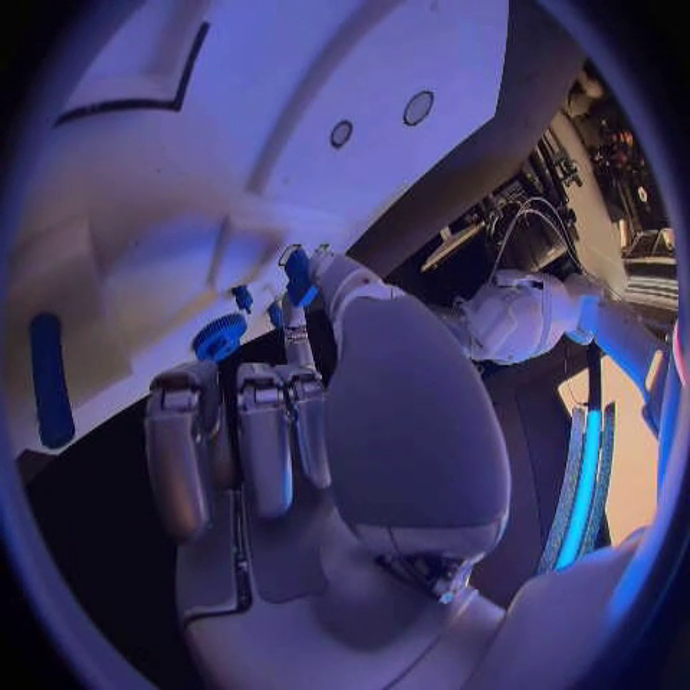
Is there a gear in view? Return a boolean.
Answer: true
